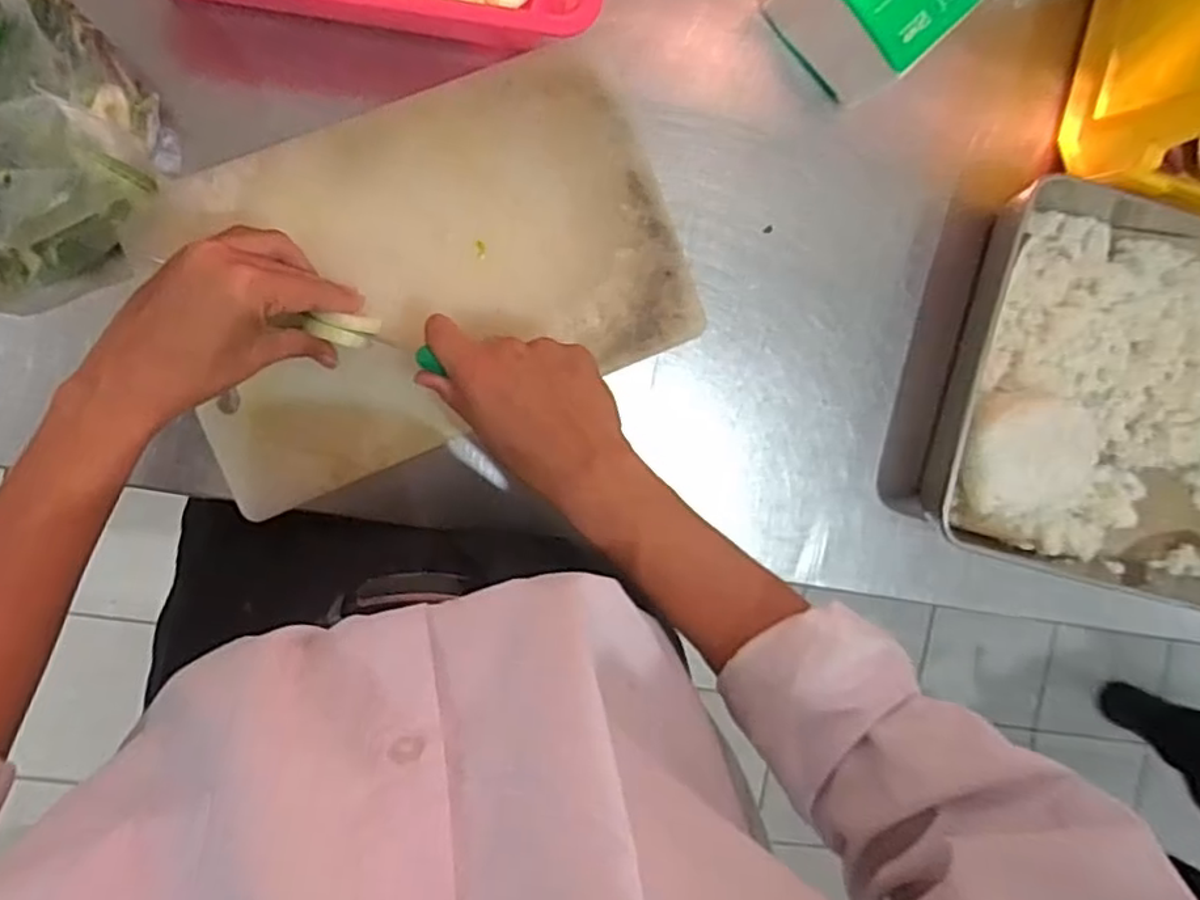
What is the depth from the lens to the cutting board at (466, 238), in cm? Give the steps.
Opposite edges: (197, 414), (680, 244)
Physical size across the view ≈ 35.5 cm
Size in the image = √((680 - 197)² + (414 - 244)²) = 512 px
Focal length ≈ 760 px
Depth = focal length × physical size / size in the image = 760 × 35.5 / 512 = 52.7 cm
